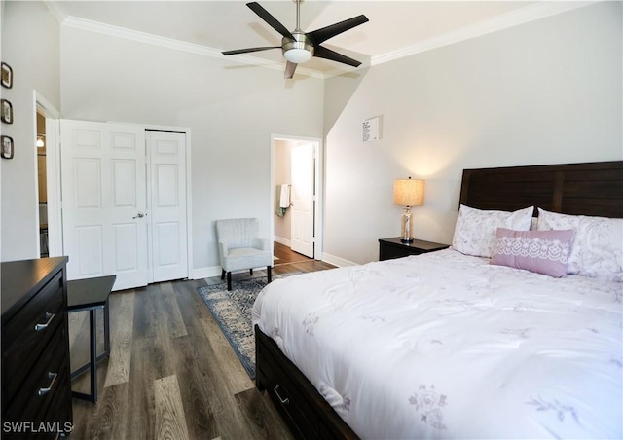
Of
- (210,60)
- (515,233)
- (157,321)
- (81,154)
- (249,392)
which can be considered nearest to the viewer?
(249,392)

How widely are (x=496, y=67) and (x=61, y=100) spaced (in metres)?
4.66

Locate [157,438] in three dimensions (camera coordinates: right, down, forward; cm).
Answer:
(-81, 115, 163)

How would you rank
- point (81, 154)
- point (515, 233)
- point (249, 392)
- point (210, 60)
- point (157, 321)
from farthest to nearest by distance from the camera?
point (210, 60) → point (81, 154) → point (157, 321) → point (515, 233) → point (249, 392)

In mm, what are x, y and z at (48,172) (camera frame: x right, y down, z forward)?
(-2920, -524, 3428)

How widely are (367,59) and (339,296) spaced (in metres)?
3.80

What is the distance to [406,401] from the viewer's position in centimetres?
94

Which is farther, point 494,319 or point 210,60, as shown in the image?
point 210,60

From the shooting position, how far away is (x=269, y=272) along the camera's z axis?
14.0 ft

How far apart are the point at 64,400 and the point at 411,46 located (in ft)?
14.7

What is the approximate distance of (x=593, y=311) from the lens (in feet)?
4.76

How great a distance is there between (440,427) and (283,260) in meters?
4.79

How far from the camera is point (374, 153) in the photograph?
14.4 ft

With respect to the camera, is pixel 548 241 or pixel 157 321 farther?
pixel 157 321

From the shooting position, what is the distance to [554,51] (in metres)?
2.64

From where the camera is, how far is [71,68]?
3523 mm

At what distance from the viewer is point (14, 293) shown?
3.39 ft

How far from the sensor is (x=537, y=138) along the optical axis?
9.05ft

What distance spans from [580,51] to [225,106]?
3.94 m

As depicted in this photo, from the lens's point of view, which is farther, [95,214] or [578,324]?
[95,214]

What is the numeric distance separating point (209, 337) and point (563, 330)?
248 cm

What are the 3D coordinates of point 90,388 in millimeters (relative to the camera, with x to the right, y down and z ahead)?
(-1426, 1088, 1990)

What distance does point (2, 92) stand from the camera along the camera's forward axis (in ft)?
7.21
